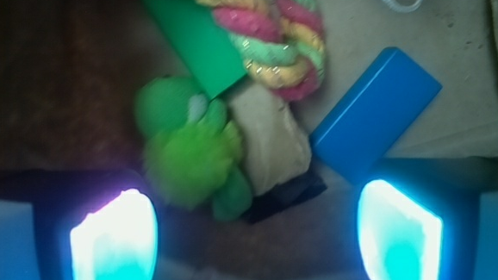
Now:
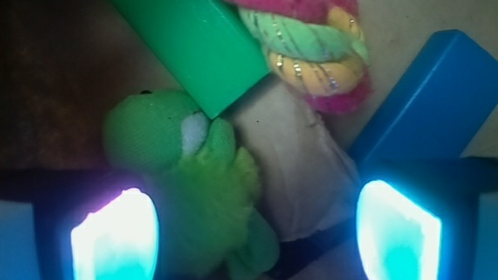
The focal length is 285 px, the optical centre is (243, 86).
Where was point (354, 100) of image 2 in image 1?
[300, 92]
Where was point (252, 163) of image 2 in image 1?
[237, 132]
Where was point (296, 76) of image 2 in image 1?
[258, 74]
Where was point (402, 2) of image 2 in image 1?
[361, 23]
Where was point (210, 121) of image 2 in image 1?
[210, 100]
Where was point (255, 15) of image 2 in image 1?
[236, 35]
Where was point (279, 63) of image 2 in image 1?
[248, 65]
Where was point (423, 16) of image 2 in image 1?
[377, 35]
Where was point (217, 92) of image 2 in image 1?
[216, 81]
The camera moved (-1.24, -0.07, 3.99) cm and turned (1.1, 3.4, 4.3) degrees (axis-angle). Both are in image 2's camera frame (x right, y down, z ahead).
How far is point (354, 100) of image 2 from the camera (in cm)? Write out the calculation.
Same point in image 1: (300, 92)
Lens distortion: small
Corrected for the turn = (300, 92) rotated by (-1.1, -3.4, -4.3) degrees = (283, 94)
Shift in x = 283 - 354 = -71 px
Pixels from centre = 283 - 243 = 40 px
Depth = (focal length × move right - pixels from centre × move ahead) / shift = (285 × (-1.24) - 40 × 3.99) / (-71) = (-353.4 - 159.6) / (-71) = -513 / (-71) = 7.2 cm
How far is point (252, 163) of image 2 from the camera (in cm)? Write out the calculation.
Same point in image 1: (237, 132)
Lens distortion: small
Corrected for the turn = (237, 132) rotated by (-1.1, -3.4, -4.3) degrees = (224, 139)
Shift in x = 224 - 252 = -28 px
Pixels from centre = 224 - 243 = -19 px
Depth = (focal length × move right - pixels from centre × move ahead) / shift = (285 × (-1.24) - (-19) × 3.99) / (-28) = (-353.4 - (-75.81)) / (-28) = -277.59 / (-28) = 9.9 cm
